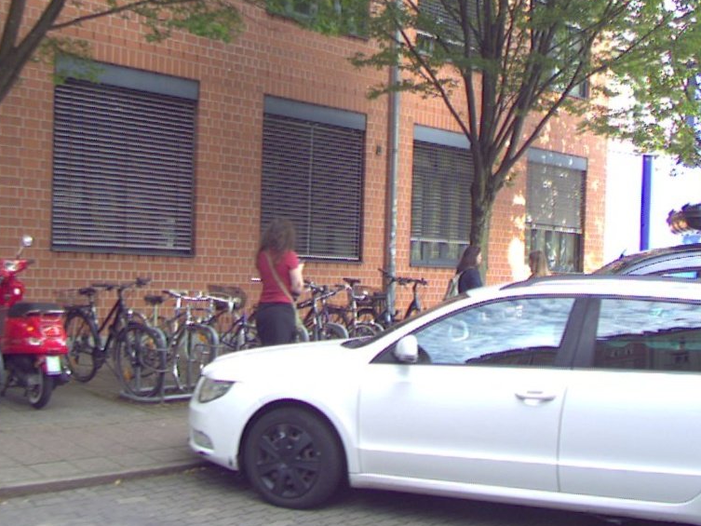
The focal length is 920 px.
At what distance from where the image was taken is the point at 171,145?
15.0 meters

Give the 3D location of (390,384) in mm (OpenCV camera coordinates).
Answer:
(227, 694, 5520)

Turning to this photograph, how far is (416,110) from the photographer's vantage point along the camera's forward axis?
1714 centimetres

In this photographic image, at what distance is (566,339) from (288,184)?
33.3 ft

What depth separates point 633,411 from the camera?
5167 mm

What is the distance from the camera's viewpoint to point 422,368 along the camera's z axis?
18.1ft

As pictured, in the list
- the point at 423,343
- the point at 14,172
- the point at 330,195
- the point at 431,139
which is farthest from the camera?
the point at 431,139

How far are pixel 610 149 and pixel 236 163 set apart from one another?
13.0 meters

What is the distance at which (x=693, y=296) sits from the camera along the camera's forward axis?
538cm

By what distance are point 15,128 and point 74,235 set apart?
157 centimetres

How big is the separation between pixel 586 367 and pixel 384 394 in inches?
45.1

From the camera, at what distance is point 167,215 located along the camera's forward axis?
1334cm

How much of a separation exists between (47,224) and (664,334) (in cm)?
875

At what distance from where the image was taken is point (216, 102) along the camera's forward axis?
13882 mm

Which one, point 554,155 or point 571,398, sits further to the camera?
point 554,155

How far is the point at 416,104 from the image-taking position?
1711 centimetres

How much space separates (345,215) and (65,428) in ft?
30.8

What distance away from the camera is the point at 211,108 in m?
13.8

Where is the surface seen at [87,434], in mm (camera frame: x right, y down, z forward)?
(-2025, 1265, 6897)

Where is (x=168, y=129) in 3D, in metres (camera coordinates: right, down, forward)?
(-2.66, -1.87, 13.35)

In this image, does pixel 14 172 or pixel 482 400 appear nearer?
pixel 482 400

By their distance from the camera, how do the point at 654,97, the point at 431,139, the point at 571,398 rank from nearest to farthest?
1. the point at 571,398
2. the point at 431,139
3. the point at 654,97

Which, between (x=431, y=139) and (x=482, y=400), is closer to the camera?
(x=482, y=400)
